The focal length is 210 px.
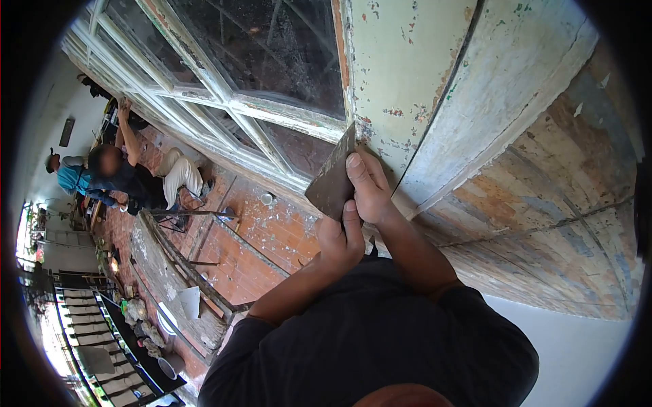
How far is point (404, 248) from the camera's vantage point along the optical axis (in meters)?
0.301

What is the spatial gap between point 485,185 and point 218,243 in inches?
72.73

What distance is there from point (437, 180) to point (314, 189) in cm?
15.0

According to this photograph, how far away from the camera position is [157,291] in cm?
51.3

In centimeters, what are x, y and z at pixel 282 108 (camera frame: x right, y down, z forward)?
(-7.0, -14.1, 25.9)

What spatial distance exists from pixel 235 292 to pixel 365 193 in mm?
1604

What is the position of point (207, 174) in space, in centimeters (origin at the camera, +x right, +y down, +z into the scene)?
(-124.2, -35.3, 178.7)

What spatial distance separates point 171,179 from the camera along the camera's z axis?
1.276 metres

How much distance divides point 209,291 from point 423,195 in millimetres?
605

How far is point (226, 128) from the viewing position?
0.568m

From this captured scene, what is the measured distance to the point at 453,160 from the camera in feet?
0.571

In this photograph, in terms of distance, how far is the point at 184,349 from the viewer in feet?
4.345

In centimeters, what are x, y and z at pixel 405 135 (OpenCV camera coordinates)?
(6.9, -7.2, 18.3)

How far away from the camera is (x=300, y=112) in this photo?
252mm

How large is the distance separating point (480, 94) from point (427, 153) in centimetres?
9.9

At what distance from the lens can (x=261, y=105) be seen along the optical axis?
0.875 feet

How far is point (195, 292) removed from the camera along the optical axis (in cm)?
48.2
